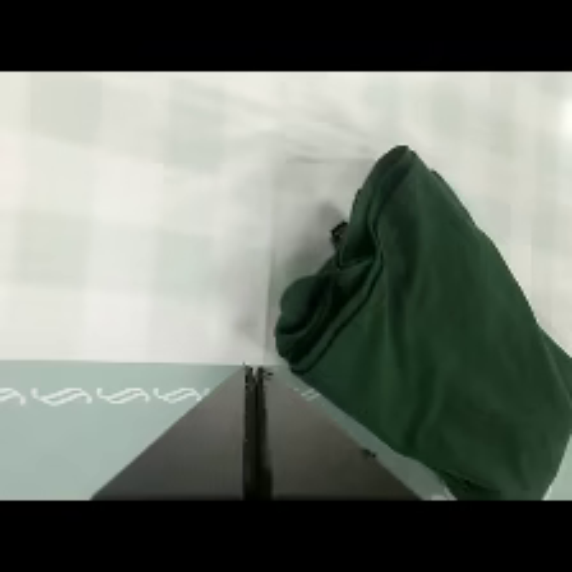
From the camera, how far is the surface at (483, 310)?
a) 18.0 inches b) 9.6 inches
a) 18.0 inches
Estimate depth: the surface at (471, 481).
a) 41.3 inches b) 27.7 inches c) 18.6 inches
c) 18.6 inches
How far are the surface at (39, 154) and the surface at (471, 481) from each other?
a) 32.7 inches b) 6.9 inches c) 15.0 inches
c) 15.0 inches
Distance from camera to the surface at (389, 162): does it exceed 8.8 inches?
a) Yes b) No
a) Yes
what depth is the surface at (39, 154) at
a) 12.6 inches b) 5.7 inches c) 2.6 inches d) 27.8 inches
a) 12.6 inches
